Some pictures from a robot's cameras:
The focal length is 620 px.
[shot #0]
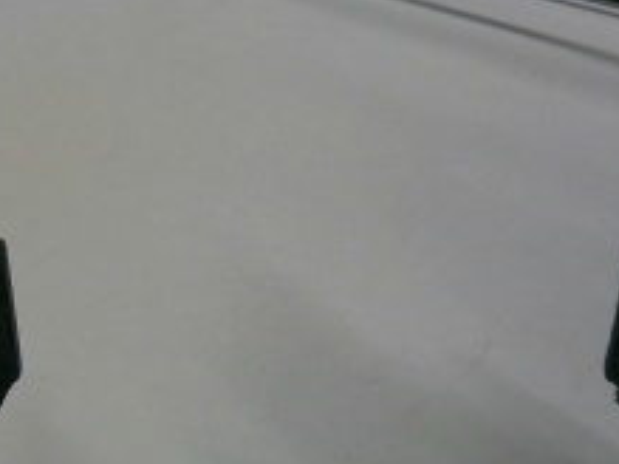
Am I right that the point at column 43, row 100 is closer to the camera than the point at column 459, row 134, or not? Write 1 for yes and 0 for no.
0
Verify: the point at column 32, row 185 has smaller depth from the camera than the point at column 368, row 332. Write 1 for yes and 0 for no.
0
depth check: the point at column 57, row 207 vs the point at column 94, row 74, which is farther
The point at column 94, row 74.
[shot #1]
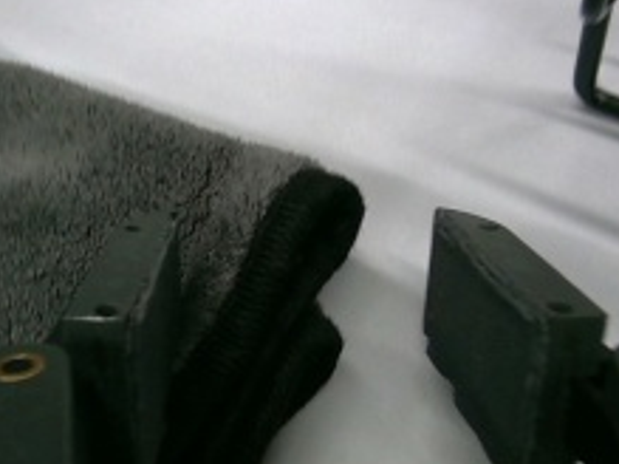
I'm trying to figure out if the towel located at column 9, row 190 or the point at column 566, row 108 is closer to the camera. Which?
The towel located at column 9, row 190.
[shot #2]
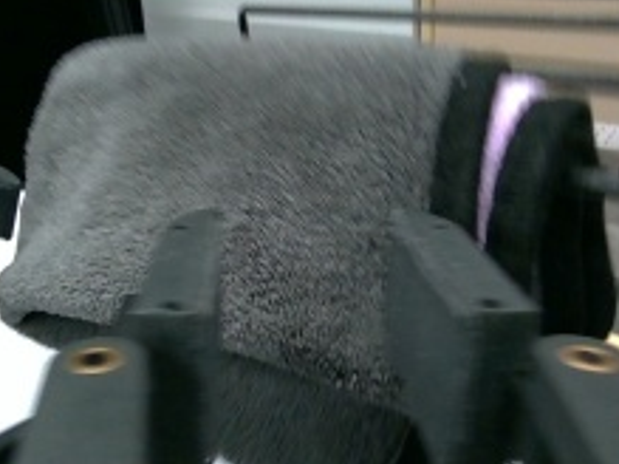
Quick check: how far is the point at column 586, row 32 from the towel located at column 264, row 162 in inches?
51.4 inches.
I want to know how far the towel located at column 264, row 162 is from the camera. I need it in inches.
5.9 inches.
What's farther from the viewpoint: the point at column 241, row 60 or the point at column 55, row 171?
The point at column 55, row 171.
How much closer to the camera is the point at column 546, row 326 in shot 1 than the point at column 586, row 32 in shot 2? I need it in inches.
47.0 inches.
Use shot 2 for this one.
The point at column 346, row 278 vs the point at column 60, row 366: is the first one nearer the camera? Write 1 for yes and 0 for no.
0
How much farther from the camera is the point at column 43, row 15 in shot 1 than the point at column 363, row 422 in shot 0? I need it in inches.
2.3 inches.
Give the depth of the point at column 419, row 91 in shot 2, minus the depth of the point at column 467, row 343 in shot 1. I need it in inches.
1.8 inches.
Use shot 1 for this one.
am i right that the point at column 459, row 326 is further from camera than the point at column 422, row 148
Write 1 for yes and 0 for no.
0
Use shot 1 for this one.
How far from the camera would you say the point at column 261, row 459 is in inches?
4.3 inches.
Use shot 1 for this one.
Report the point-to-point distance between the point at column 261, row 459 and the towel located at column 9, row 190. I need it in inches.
2.7 inches.
